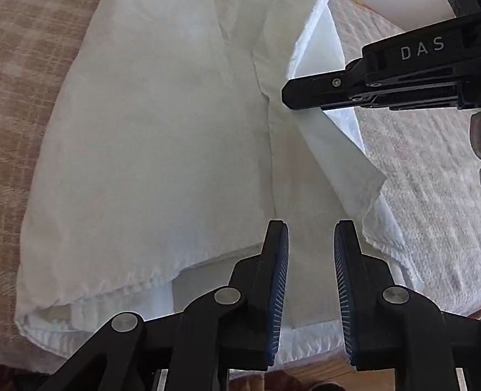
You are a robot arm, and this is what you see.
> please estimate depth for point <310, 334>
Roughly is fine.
18 cm
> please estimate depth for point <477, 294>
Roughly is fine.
28 cm
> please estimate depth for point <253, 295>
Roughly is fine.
8 cm
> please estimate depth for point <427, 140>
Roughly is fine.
39 cm
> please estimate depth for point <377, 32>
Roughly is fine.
53 cm
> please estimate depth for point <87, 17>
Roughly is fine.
22 cm
